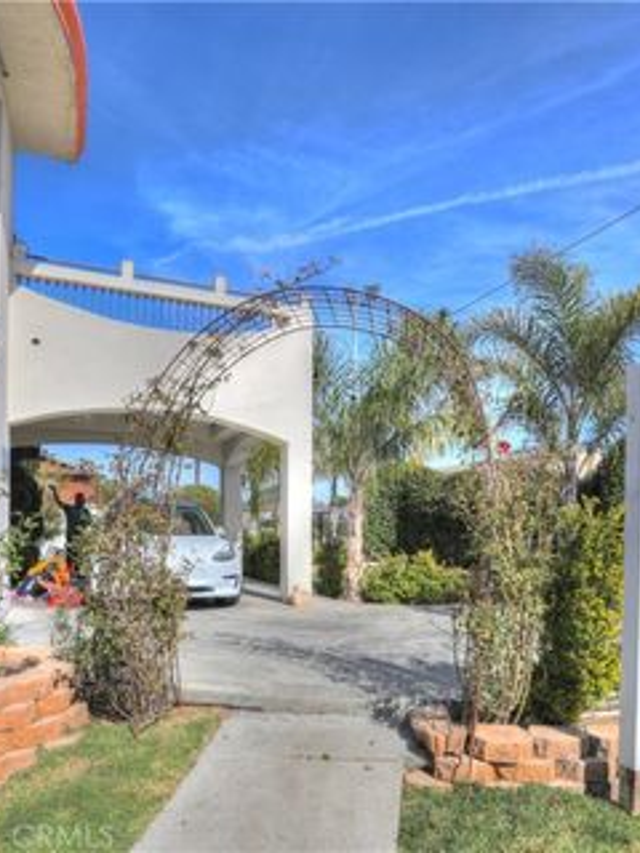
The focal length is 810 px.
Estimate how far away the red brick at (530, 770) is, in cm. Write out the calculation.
Edge pixels: (497, 769), (556, 771)
Physical size ≈ 30.9 cm
Apparent size = √((556 - 497)² + (771 - 769)²) = 59 px
Distance = focal length · physical size / apparent size = 810 · 30.9 / 59 = 424.2 cm
